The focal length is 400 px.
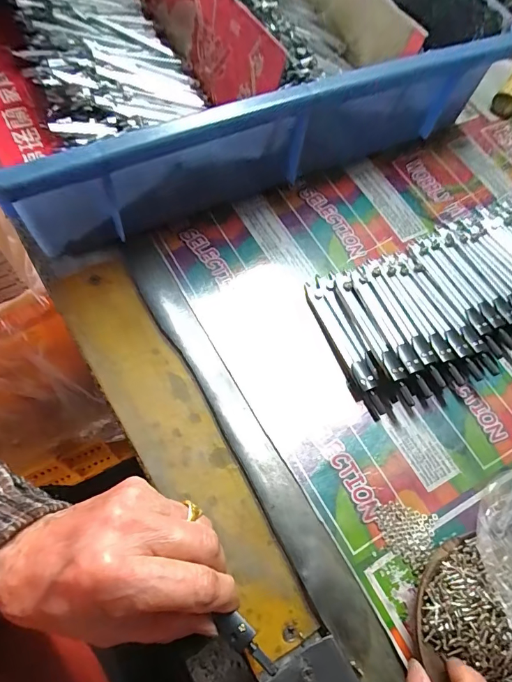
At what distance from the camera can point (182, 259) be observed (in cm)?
33.4

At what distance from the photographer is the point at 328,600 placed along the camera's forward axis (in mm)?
201

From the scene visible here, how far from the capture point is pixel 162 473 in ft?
0.775

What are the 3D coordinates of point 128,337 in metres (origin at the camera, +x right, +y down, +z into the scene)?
(-0.091, 0.005, 0.287)

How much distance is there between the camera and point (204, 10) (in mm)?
365

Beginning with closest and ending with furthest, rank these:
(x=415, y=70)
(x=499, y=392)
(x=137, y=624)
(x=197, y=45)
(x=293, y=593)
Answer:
(x=137, y=624) → (x=293, y=593) → (x=499, y=392) → (x=415, y=70) → (x=197, y=45)

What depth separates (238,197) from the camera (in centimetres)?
36.8

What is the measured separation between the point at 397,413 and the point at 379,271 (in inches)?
4.47

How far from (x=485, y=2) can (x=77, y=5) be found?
332 millimetres

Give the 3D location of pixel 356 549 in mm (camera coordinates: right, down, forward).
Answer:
(61, 131, 220)

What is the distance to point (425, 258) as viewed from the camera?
337mm

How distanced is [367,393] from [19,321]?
37.2 cm

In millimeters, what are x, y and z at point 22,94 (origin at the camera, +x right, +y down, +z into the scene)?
(-199, -196, 394)

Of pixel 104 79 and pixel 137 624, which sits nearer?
pixel 137 624

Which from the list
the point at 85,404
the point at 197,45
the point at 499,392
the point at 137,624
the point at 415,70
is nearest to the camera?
the point at 137,624

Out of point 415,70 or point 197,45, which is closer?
point 415,70

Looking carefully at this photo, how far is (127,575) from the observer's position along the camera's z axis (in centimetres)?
14.1

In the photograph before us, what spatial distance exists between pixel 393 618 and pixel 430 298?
22.9 cm

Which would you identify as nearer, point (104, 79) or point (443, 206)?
point (104, 79)

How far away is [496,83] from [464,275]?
0.253 m

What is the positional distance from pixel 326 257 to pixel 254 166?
0.088 m

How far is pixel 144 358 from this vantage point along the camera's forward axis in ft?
0.920

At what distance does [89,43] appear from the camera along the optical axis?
0.365 m
